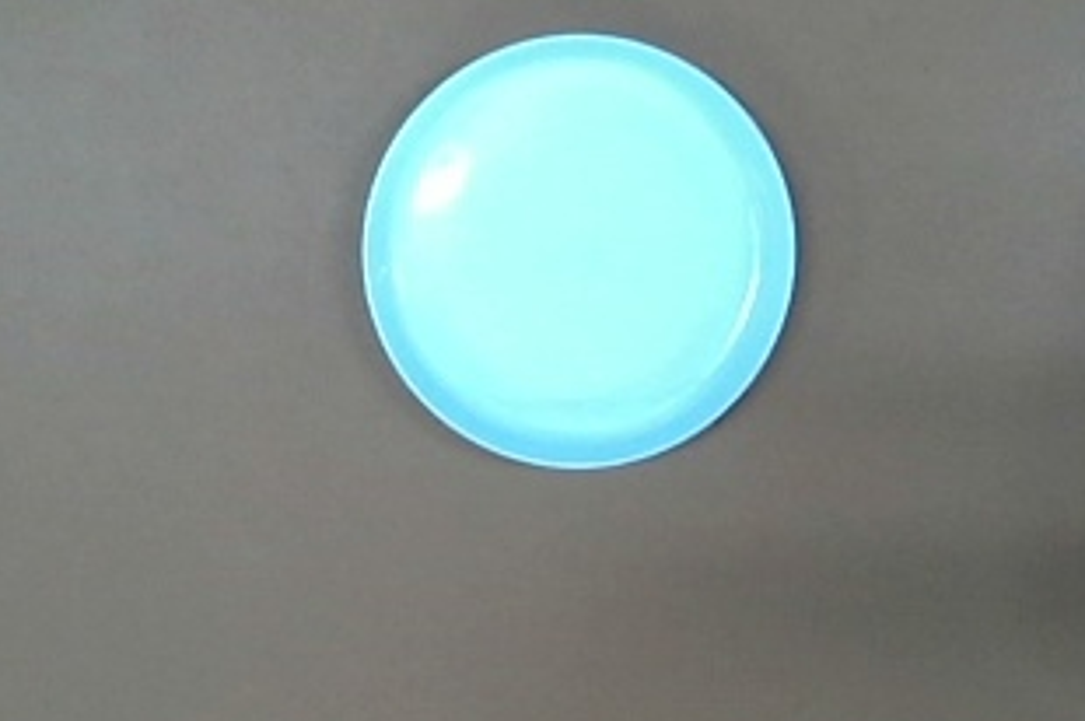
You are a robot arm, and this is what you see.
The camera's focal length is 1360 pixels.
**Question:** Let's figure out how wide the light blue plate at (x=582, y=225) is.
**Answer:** about 18.4 cm

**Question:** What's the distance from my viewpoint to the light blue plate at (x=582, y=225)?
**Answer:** about 59.3 cm

